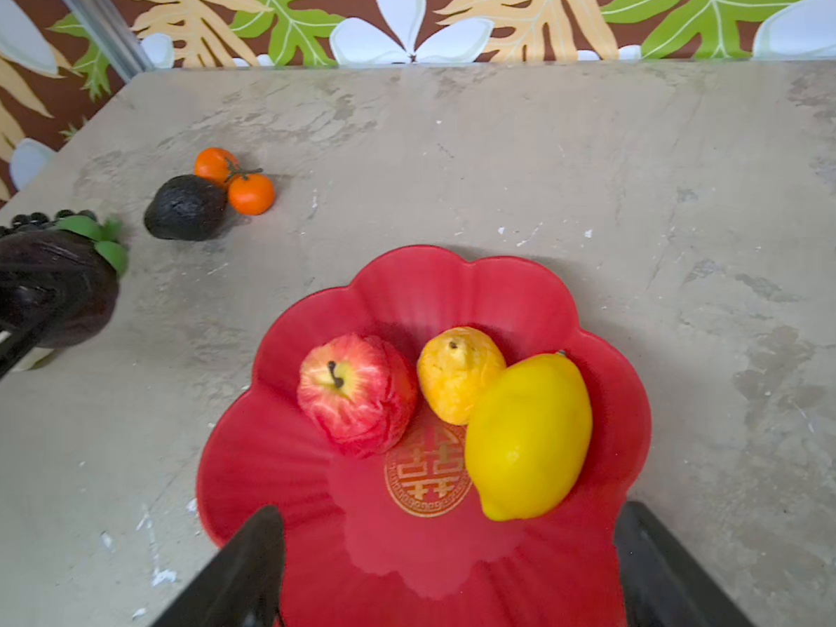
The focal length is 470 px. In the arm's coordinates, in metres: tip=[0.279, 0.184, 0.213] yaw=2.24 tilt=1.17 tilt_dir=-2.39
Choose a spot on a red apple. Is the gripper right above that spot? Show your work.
Red apple: pixel (356, 393)
Where the gripper would land: (517, 621)
Offset right in the image ≈ -0.078 m
Offset up in the image ≈ 0.098 m
Image right, in the arm's axes = (cos(yaw), sin(yaw)) = (cos(2.24), sin(2.24)) = (-0.620, 0.784)
Image up, in the arm's axes = (-sin(yaw), cos(yaw)) = (-0.784, -0.620)
Move = offset right · image right + offset up · image up = -0.078 · (-0.620, 0.784) + 0.098 · (-0.784, -0.620) = (-0.028, -0.122) m
Target = tip + move = (0.279, 0.184) + (-0.028, -0.122) = (0.251, 0.062) m
Distance to move = √((-0.028)² + (-0.122)²) = 0.125 m
Lined up (within 0.02 m)? 0.125 ≥ 0.02, so no
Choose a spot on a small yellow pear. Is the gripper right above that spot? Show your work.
Small yellow pear: pixel (459, 372)
Where the gripper would land: (517, 621)
Offset right in the image ≈ -0.020 m
Offset up in the image ≈ 0.112 m
Image right, in the arm's axes = (cos(yaw), sin(yaw)) = (cos(2.24), sin(2.24)) = (-0.620, 0.784)
Image up, in the arm's axes = (-sin(yaw), cos(yaw)) = (-0.784, -0.620)
Move = offset right · image right + offset up · image up = -0.020 · (-0.620, 0.784) + 0.112 · (-0.784, -0.620) = (-0.075, -0.085) m
Target = tip + move = (0.279, 0.184) + (-0.075, -0.085) = (0.204, 0.099) m
Distance to move = √((-0.075)² + (-0.085)²) = 0.113 m
Lined up (within 0.02 m)? 0.113 ≥ 0.02, so no
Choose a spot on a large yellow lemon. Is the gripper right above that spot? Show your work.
Large yellow lemon: pixel (529, 434)
Where the gripper would land: (517, 621)
Offset right in the image ≈ 0.017 m
Offset up in the image ≈ 0.070 m
Image right, in the arm's axes = (cos(yaw), sin(yaw)) = (cos(2.24), sin(2.24)) = (-0.620, 0.784)
Image up, in the arm's axes = (-sin(yaw), cos(yaw)) = (-0.784, -0.620)
Move = offset right · image right + offset up · image up = 0.017 · (-0.620, 0.784) + 0.070 · (-0.784, -0.620) = (-0.065, -0.030) m
Target = tip + move = (0.279, 0.184) + (-0.065, -0.030) = (0.214, 0.154) m
Distance to move = √((-0.065)² + (-0.030)²) = 0.072 m
Lined up (within 0.02 m)? 0.072 ≥ 0.02, so no
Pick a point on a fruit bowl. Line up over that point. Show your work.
Fruit bowl: pixel (275, 449)
Where the gripper would land: (517, 621)
Offset right in the image ≈ -0.145 m
Offset up in the image ≈ 0.088 m
Image right, in the arm's axes = (cos(yaw), sin(yaw)) = (cos(2.24), sin(2.24)) = (-0.620, 0.784)
Image up, in the arm's axes = (-sin(yaw), cos(yaw)) = (-0.784, -0.620)
Move = offset right · image right + offset up · image up = -0.145 · (-0.620, 0.784) + 0.088 · (-0.784, -0.620) = (0.021, -0.168) m
Target = tip + move = (0.279, 0.184) + (0.021, -0.168) = (0.300, 0.016) m
Distance to move = √(0.021² + (-0.168)²) = 0.169 m
Already lined up (within 0.02 m)? 0.169 ≥ 0.02, so no
